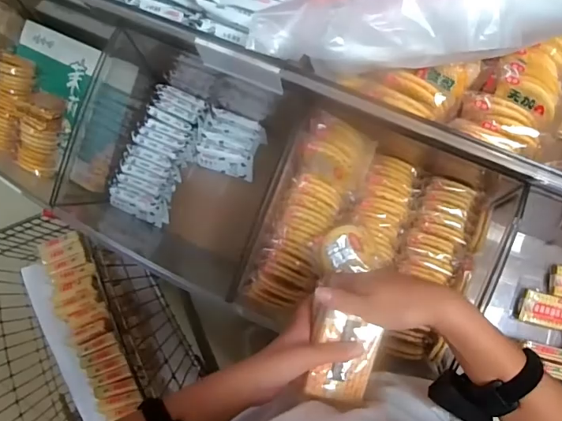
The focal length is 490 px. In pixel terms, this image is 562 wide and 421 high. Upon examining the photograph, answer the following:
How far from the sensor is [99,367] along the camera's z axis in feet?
2.835

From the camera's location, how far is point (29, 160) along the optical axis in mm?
753

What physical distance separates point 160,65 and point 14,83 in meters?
0.273

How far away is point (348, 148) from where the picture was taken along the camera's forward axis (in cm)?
60.6

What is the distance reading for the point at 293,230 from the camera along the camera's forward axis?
663 mm

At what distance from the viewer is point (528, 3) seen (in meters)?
0.350

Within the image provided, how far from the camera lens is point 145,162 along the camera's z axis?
0.797m

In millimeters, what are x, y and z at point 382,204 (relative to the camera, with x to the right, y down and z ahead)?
(138, -7, 657)

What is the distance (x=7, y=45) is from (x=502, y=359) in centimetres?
97.2

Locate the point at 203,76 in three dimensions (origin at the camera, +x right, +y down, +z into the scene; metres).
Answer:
(-0.138, -0.229, 0.819)

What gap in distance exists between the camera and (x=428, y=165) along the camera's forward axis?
0.652 meters

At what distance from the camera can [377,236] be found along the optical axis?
2.087 ft

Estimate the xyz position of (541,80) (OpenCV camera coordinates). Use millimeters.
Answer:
(268, -130, 437)

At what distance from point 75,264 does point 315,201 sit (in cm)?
52.4

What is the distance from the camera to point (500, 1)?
14.29 inches
